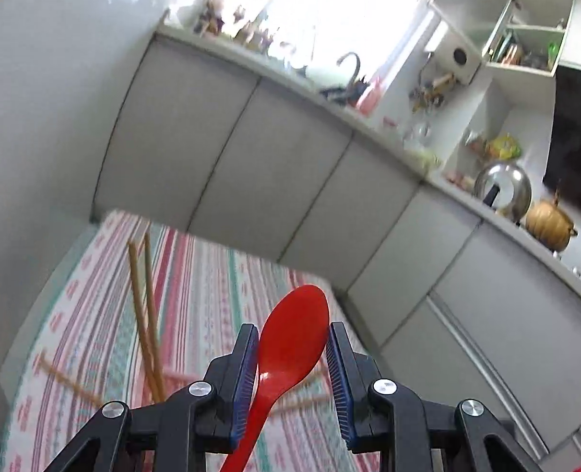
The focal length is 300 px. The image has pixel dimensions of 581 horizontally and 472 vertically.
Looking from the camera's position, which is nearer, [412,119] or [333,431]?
[333,431]

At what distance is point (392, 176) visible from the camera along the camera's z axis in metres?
1.188

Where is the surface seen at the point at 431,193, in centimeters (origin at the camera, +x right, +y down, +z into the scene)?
(60.3, -19.3, 116.1)

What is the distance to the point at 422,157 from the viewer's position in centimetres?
138.8

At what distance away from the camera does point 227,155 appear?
1.001 metres

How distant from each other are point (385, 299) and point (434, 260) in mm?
281

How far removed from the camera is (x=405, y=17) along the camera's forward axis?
143.2 cm

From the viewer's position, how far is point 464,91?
1.461 meters

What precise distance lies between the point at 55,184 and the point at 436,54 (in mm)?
1898

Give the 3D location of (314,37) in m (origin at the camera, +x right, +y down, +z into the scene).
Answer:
(0.133, -1.153, 1.423)

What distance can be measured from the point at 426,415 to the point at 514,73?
5.849ft

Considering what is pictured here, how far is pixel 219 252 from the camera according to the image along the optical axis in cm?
67.9

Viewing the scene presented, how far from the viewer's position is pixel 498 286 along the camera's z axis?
754 millimetres

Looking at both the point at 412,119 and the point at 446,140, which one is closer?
the point at 446,140

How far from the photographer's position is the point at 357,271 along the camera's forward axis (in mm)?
1396

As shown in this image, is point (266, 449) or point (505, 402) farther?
point (505, 402)

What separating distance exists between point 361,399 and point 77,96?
2.401 ft

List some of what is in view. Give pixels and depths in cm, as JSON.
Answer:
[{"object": "red plastic spoon", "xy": [297, 316], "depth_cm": 12.0}]
